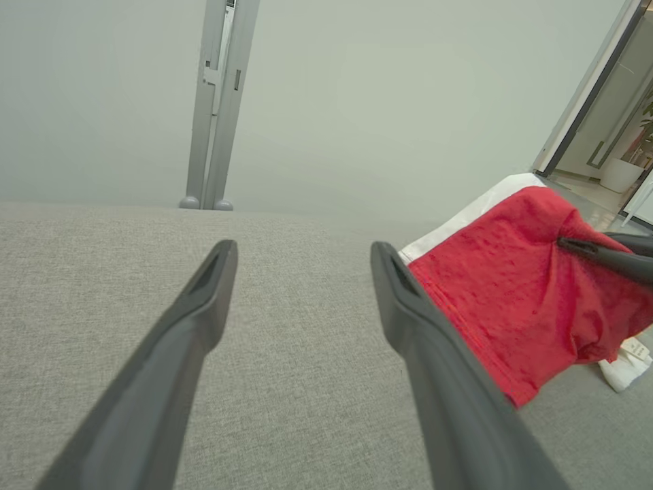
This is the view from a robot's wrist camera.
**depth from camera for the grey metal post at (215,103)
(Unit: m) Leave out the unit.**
0.594

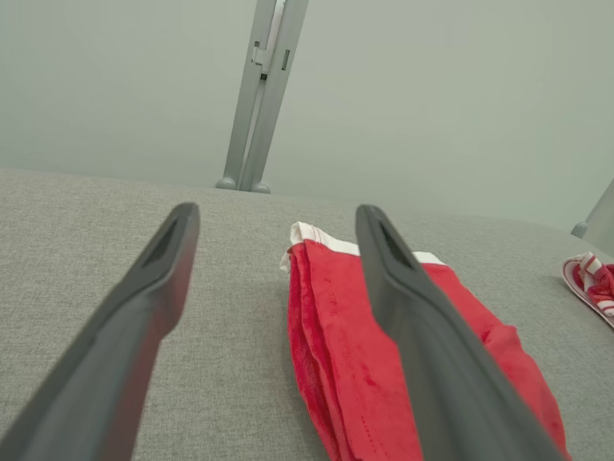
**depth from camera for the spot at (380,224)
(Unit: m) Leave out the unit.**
0.098

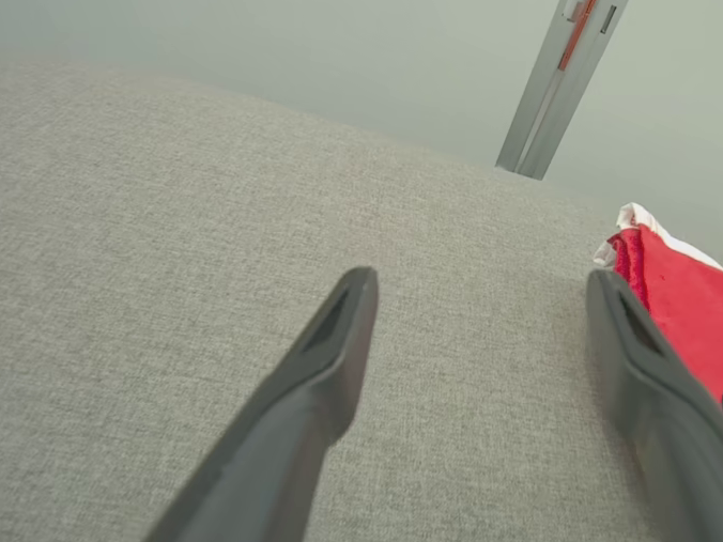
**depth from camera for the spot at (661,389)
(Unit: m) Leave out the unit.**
0.069

